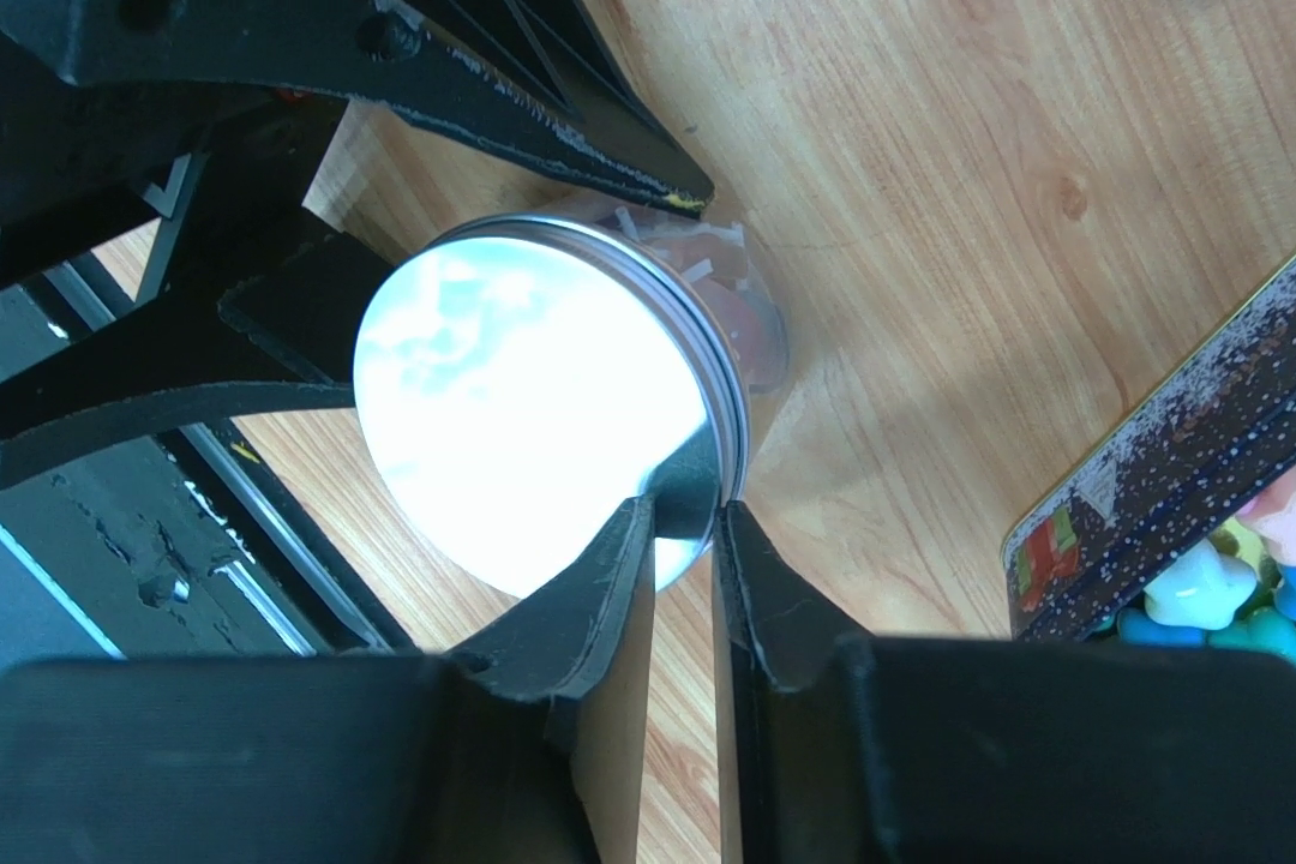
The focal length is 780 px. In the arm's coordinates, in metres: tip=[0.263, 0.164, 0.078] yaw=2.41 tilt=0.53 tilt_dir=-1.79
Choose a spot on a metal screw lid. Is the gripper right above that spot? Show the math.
Metal screw lid: pixel (525, 405)
Where the gripper would land: (675, 518)
Error right in the picture ≈ -0.031 m
Error up in the picture ≈ 0.021 m
Picture right, in the arm's axes = (cos(yaw), sin(yaw)) = (cos(2.41), sin(2.41)) = (-0.744, 0.668)
Picture up, in the arm's axes = (-sin(yaw), cos(yaw)) = (-0.668, -0.744)
Move = error right · picture right + error up · picture up = -0.031 · (-0.744, 0.668) + 0.021 · (-0.668, -0.744) = (0.009, -0.036) m
Target = tip + move = (0.263, 0.164) + (0.009, -0.036) = (0.272, 0.128) m
Distance to move = √(0.009² + (-0.036)²) = 0.037 m
Lined up (within 0.02 m)? 0.037 ≥ 0.02, so no
